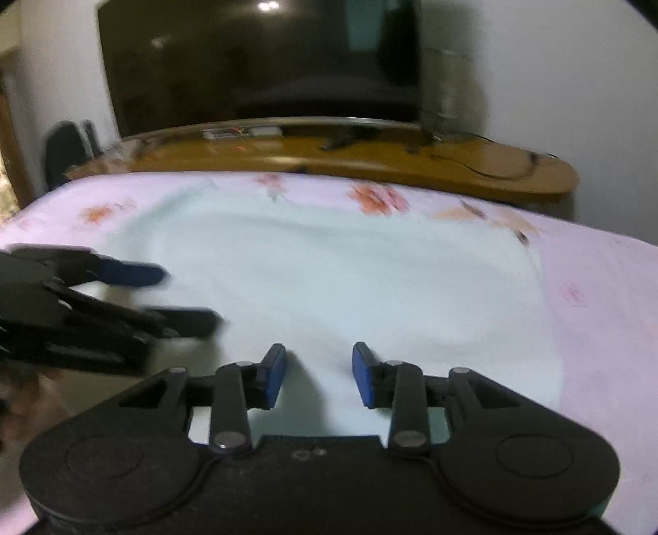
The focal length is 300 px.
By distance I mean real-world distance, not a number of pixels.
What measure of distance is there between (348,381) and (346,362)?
10 millimetres

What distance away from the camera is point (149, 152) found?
887mm

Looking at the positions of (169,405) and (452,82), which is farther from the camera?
(452,82)

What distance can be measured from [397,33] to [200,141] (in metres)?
0.676

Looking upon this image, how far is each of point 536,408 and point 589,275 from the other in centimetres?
17.2

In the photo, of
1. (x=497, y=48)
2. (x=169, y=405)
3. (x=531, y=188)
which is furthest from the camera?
(x=497, y=48)

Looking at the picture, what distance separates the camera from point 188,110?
840mm

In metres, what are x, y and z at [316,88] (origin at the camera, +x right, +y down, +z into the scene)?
(-0.028, -0.478, 0.686)

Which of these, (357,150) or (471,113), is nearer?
(357,150)

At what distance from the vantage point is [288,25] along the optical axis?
58.6cm

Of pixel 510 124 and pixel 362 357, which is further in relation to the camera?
pixel 510 124

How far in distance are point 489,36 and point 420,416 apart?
0.993 meters

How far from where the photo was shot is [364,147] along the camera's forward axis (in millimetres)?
647

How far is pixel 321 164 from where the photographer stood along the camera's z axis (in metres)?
0.614

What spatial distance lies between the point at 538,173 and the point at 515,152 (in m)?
0.132

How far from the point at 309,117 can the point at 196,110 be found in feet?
1.319

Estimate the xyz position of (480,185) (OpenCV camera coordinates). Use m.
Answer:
(0.290, -0.171, 0.516)

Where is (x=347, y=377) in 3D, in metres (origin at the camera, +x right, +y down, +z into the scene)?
(0.009, 0.047, 0.136)

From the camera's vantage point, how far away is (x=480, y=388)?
0.255 ft

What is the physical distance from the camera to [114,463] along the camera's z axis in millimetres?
40

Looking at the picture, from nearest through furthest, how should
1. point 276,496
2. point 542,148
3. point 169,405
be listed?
point 276,496, point 169,405, point 542,148

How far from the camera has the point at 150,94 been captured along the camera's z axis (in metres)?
0.836

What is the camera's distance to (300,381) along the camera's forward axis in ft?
0.446
